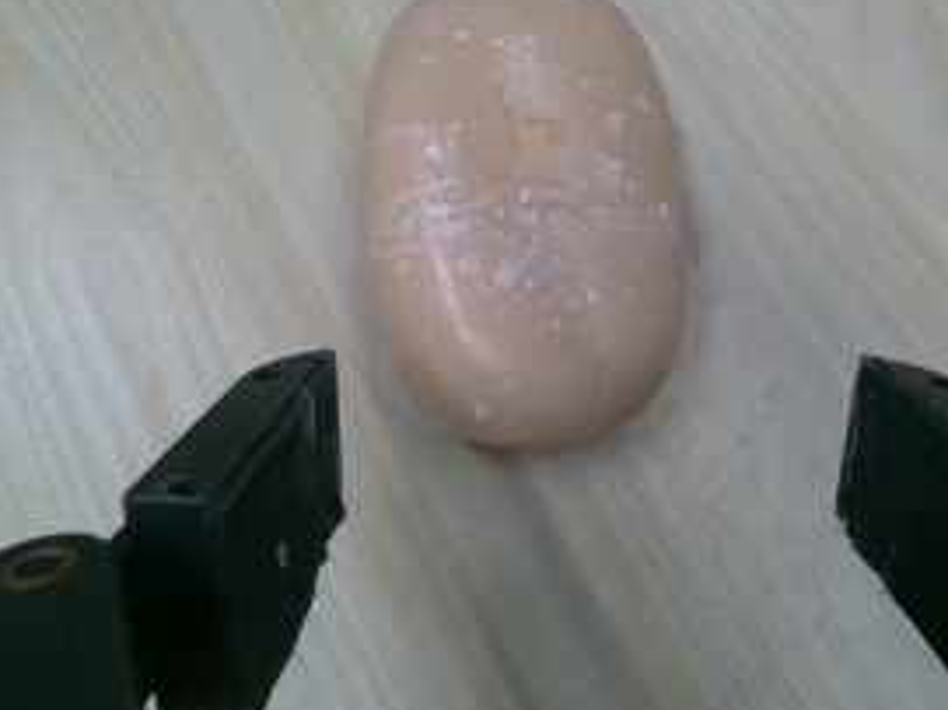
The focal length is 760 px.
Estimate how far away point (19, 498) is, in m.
0.140
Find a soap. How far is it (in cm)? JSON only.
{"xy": [526, 204], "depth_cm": 12.8}
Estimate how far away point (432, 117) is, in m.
0.132
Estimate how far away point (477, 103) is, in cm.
13.3
